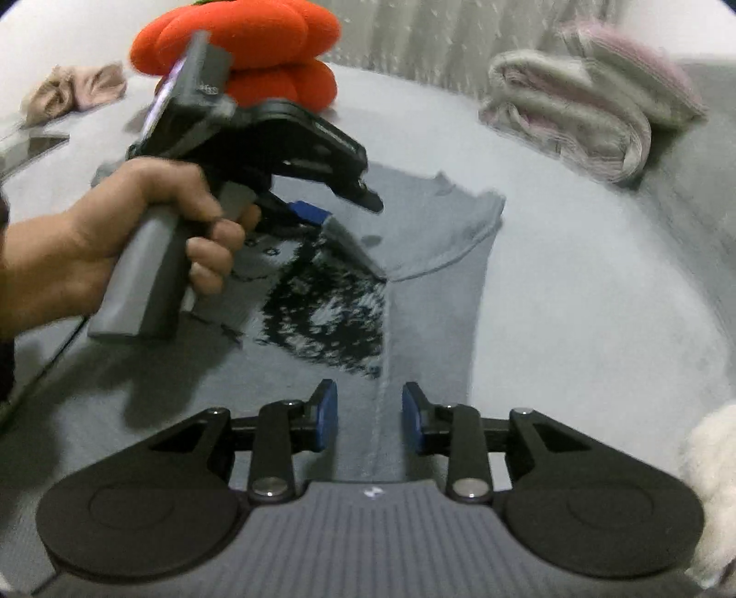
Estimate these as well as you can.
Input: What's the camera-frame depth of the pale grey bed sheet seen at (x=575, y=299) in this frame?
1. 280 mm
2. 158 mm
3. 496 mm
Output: 1. 280 mm
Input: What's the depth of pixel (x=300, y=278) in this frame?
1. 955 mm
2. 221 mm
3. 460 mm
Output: 2. 221 mm
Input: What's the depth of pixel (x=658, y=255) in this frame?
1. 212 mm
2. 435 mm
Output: 2. 435 mm
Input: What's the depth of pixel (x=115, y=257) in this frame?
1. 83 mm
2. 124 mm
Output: 2. 124 mm
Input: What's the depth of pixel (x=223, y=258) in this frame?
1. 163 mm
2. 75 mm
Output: 1. 163 mm
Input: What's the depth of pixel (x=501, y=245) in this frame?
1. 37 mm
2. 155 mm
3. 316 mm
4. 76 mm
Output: 3. 316 mm
